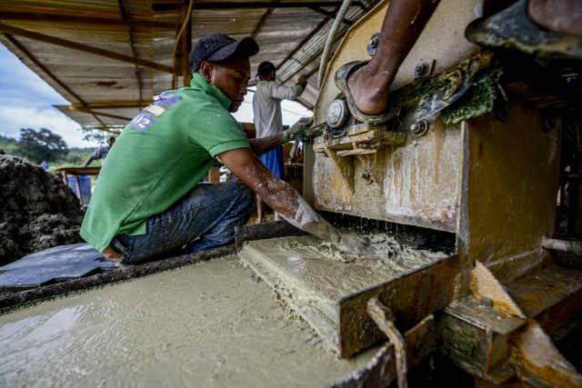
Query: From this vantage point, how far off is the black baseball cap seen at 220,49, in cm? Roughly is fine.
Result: Seen from the camera, the black baseball cap seen at 220,49 lies at a depth of 114 centimeters.
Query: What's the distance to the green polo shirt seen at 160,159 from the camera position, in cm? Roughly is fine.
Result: The green polo shirt seen at 160,159 lies at roughly 106 centimeters from the camera.
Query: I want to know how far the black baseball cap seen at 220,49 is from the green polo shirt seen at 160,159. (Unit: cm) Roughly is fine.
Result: The segment joining the black baseball cap seen at 220,49 and the green polo shirt seen at 160,159 has a length of 45 centimeters.
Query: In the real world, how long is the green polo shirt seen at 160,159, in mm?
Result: Lengthwise, the green polo shirt seen at 160,159 comes in at around 665 millimeters.
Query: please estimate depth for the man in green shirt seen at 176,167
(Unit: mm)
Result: From the lens, the man in green shirt seen at 176,167 is about 1108 millimeters away.
